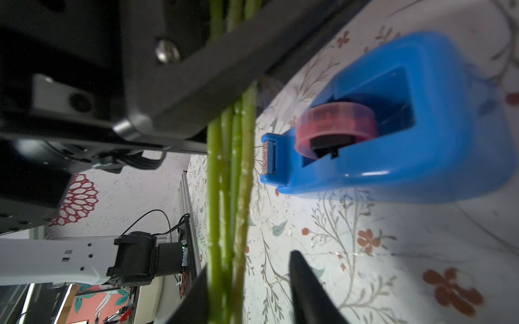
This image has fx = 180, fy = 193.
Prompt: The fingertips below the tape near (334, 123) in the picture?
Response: yes

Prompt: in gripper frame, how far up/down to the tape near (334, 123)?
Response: 6.6 centimeters up

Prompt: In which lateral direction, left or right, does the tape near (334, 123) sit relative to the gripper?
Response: right

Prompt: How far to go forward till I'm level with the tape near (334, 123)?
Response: 1.3 centimeters

